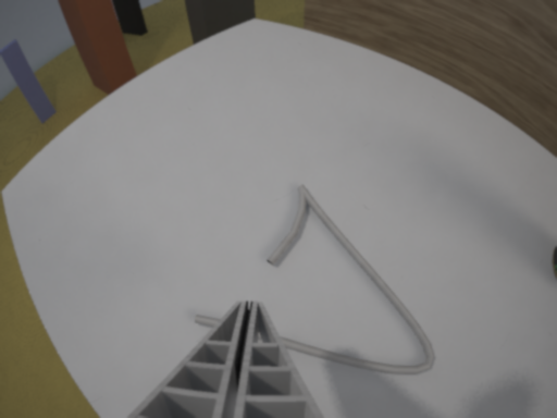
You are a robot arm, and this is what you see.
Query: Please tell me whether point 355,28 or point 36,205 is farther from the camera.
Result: Point 355,28
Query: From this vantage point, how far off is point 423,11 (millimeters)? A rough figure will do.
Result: 368 millimeters
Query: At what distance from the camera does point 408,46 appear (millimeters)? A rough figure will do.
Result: 446 millimeters
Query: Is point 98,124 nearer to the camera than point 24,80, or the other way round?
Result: Point 98,124
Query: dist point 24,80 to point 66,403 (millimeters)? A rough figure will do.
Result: 2106 millimeters
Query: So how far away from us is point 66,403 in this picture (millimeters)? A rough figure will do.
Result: 611 millimeters
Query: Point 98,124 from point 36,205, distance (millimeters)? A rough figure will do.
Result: 121 millimeters
